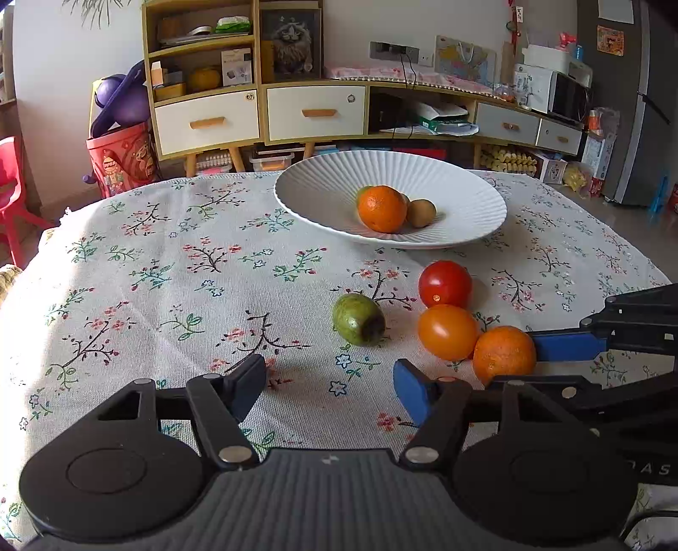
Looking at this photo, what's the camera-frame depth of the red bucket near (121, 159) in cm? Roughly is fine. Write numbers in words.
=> Eighty-six centimetres
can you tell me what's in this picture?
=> a table with a floral cloth, a white plate and some small round produce on it, with robot grippers in front and a room with a cabinet and fridge behind.
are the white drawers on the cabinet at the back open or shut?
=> they're shut
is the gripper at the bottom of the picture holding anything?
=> no, nothing between its jaws
